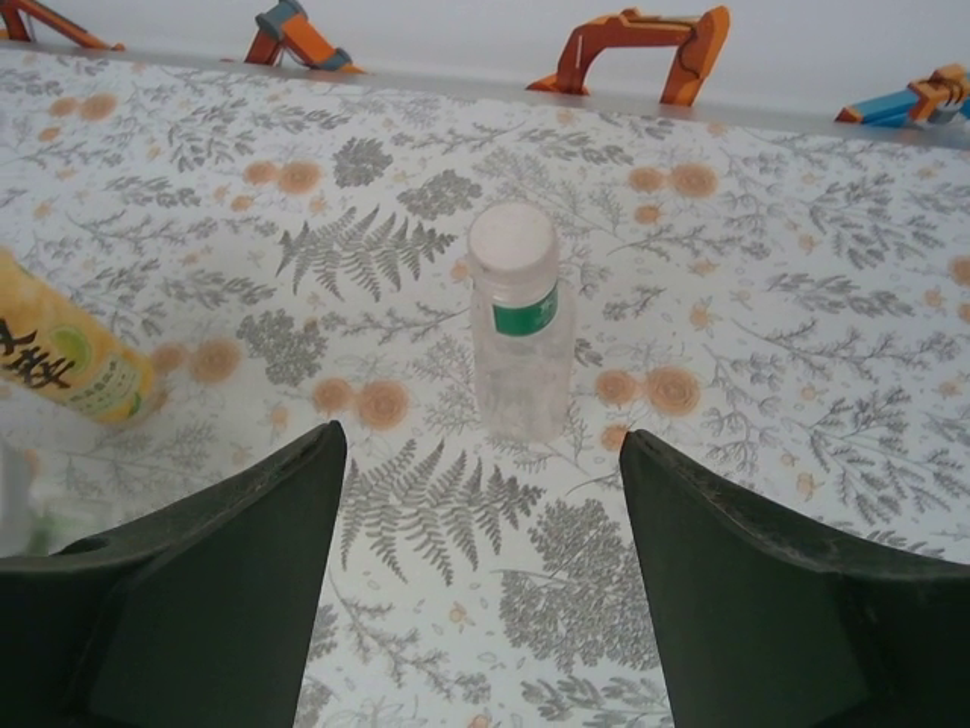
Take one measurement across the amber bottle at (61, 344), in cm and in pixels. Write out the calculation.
Physical size ≈ 5.9 cm
Opposite edges: (29, 388), (87, 311)
Size in pixels = sqrt((87 - 29)^2 + (388 - 311)^2) = 96 px
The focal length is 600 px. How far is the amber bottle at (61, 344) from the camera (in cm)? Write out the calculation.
Distance from the camera = focal length * physical size / size in pixels = 600 * 5.9 / 96 = 36.9 cm
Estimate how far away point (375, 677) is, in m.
0.372
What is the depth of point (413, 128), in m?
0.577
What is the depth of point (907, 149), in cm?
51.8
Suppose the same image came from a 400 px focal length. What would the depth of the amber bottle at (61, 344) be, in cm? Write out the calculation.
Distance from the camera = focal length * physical size / size in pixels = 400 * 5.9 / 96 = 24.6 cm
